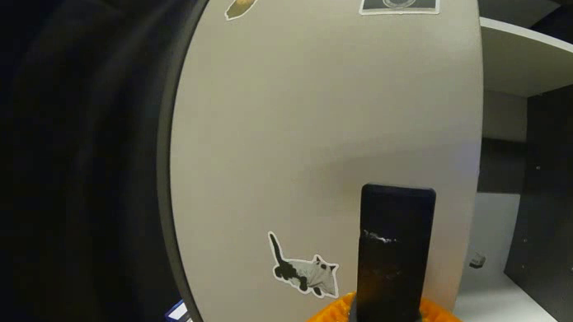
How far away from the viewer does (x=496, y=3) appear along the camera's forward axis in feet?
0.87

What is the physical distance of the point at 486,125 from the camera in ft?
1.25

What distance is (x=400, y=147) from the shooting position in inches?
6.18

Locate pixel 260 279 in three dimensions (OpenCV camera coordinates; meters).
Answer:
(-0.030, 0.116, 0.215)

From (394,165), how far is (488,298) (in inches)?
15.64

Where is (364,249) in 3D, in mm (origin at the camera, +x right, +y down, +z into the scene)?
(34, 46, 110)

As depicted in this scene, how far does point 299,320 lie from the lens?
8.11 inches

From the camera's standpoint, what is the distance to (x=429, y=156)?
147mm

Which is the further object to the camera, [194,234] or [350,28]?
[194,234]

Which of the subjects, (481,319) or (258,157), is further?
(481,319)

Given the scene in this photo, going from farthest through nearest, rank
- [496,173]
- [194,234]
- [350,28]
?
1. [496,173]
2. [194,234]
3. [350,28]

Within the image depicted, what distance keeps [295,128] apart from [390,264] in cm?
12.6

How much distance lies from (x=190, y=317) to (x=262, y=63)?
31.6 cm

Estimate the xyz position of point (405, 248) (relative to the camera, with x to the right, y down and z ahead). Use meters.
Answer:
(0.049, 0.043, 0.099)

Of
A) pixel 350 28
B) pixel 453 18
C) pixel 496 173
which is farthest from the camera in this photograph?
pixel 496 173

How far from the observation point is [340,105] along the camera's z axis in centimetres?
17.7

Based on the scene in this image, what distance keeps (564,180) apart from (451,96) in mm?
318

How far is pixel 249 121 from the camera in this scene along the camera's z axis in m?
0.21

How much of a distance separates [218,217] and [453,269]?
0.19m

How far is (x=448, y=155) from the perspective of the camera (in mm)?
140

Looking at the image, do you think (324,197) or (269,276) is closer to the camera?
(324,197)

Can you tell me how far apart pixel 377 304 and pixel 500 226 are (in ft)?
1.53

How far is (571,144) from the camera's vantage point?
8.23 inches
